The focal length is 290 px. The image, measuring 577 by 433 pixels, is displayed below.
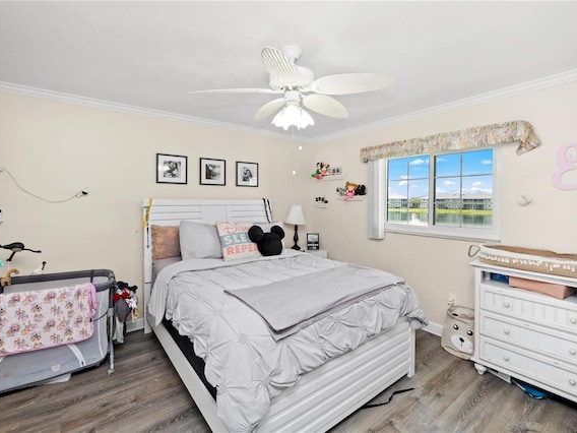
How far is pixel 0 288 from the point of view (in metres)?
2.36

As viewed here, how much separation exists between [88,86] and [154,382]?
254 cm

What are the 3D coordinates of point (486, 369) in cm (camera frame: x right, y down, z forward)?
(164, 127, 237)

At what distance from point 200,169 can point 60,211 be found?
1.45 meters

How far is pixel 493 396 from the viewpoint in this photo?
6.82 ft

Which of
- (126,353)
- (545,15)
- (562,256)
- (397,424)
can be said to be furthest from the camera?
(126,353)

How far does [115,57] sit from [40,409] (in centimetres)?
245

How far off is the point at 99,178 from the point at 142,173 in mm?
411

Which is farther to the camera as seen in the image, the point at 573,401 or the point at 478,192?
the point at 478,192

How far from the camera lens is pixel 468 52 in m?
1.91

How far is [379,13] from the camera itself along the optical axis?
154 cm

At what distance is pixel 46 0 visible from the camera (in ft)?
4.88

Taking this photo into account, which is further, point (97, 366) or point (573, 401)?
point (97, 366)

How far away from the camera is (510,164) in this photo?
2.52m

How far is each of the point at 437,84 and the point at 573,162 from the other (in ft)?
3.90

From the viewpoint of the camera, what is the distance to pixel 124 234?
10.3ft

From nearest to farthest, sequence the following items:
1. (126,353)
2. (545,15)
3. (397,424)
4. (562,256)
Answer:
(545,15) → (397,424) → (562,256) → (126,353)

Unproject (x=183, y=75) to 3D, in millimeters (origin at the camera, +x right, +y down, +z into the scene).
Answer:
(-832, -1116, 2306)

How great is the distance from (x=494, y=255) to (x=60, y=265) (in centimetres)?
387

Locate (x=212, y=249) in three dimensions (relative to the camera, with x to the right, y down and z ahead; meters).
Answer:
(-0.78, 0.34, 2.99)

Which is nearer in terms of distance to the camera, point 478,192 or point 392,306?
point 392,306

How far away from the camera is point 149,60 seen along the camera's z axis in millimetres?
2073

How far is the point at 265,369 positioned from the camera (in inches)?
55.2
